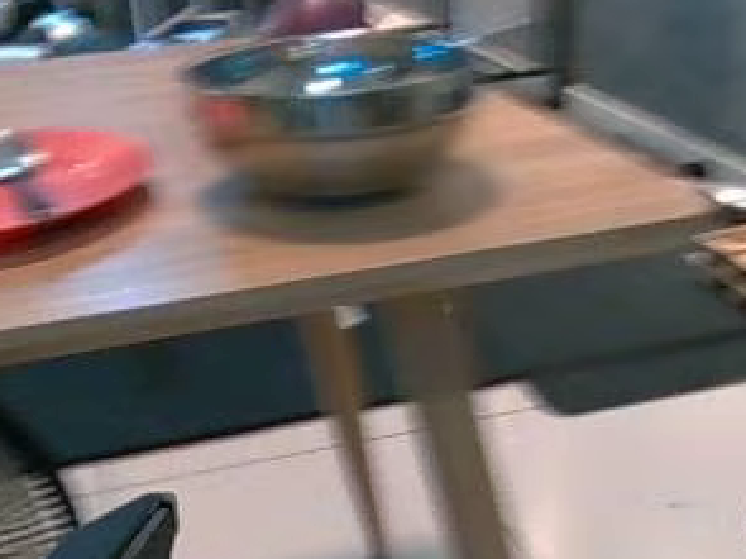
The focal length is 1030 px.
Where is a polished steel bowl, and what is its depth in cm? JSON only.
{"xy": [332, 117], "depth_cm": 49.3}
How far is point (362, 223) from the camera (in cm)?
51.2
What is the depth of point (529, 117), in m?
0.680
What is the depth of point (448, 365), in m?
0.599
